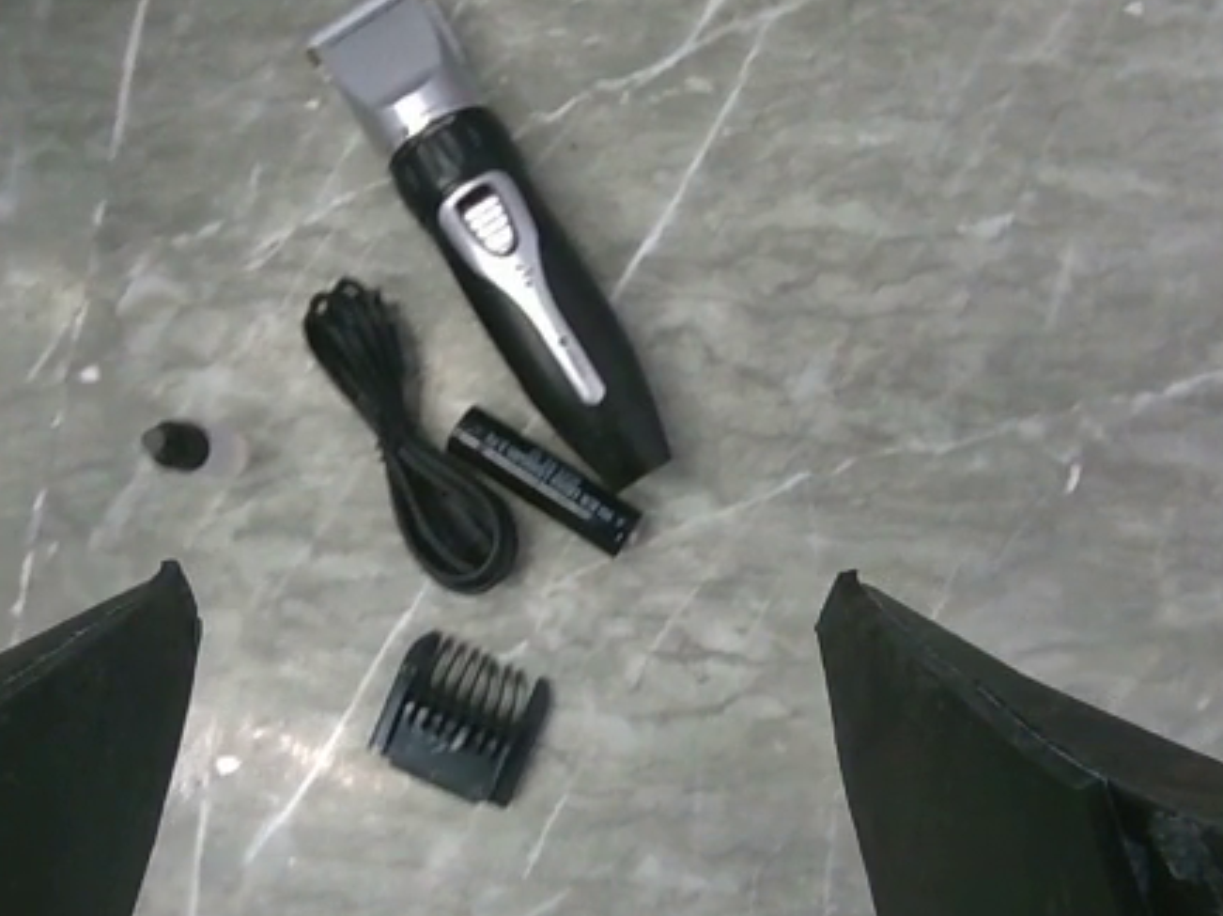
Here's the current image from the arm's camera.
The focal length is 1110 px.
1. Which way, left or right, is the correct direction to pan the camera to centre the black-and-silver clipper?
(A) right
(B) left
B
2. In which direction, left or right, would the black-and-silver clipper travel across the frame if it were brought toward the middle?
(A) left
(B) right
B
